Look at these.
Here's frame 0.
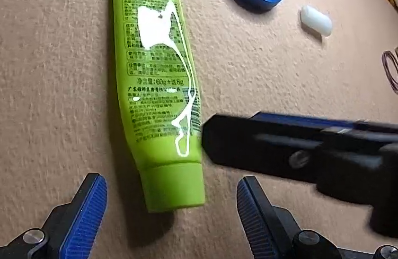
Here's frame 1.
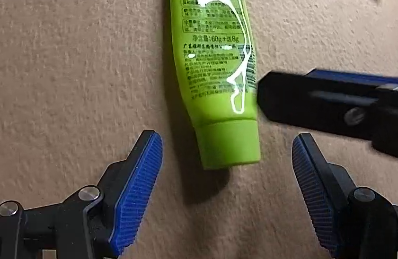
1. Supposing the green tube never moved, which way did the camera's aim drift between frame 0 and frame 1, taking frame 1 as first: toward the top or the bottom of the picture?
The top.
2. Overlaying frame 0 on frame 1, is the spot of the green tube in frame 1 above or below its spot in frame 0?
Above.
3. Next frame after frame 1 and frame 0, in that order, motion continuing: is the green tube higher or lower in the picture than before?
Lower.
